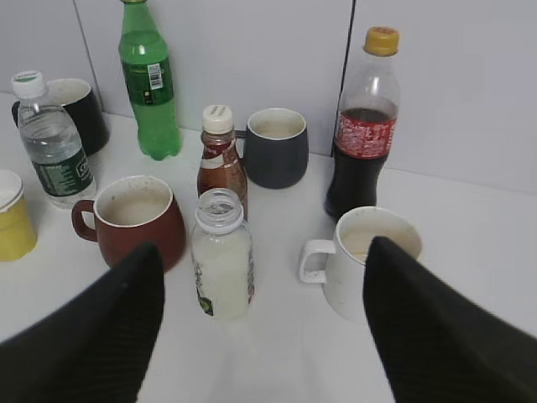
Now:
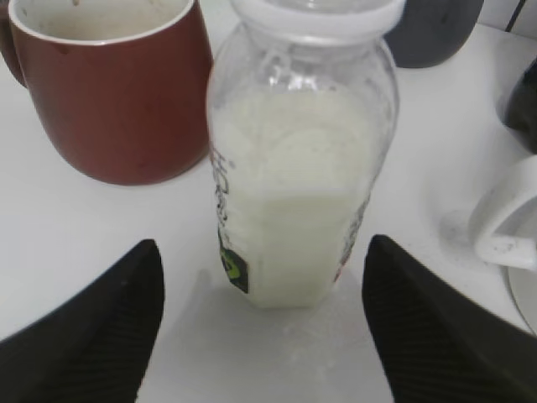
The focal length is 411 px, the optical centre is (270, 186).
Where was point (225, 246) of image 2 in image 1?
[201, 296]
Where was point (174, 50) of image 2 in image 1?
[167, 219]
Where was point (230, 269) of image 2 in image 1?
[204, 306]
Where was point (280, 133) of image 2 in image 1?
[216, 254]
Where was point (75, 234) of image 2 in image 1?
hidden
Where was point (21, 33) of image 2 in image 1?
[104, 225]
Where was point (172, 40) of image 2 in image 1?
[166, 216]
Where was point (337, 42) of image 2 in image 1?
[226, 231]
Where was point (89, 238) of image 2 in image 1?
hidden
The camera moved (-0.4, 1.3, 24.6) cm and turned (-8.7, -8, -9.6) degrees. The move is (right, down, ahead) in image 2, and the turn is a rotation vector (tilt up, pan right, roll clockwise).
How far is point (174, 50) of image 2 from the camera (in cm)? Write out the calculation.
In image 1: (167, 219)
Lens distortion: small
Corrected for the turn = (167, 219) rotated by (8.7, 8, 9.6) degrees = (227, 144)
Disparity in y = 144 - 50 = 94 px
Pixels from centre = 144 - 186 = -42 px
Depth = (focal length * move down - pixels from centre * move ahead) / disparity = (411 * 1.3 - (-42) * 24.6) / 94 = (534.3 - (-1033.2)) / 94 = 1567.5 / 94 = 16.7 cm
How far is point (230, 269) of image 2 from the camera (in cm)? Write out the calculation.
In image 1: (204, 306)
Lens distortion: small
Corrected for the turn = (204, 306) rotated by (8.7, 8, 9.6) degrees = (250, 232)
Disparity in y = 232 - 269 = -37 px
Pixels from centre = 232 - 186 = 46 px
Depth = (focal length * move down - pixels from centre * move ahead) / disparity = (411 * 1.3 - 46 * 24.6) / (-37) = (534.3 - 1131.6) / (-37) = -597.3 / (-37) = 16.1 cm
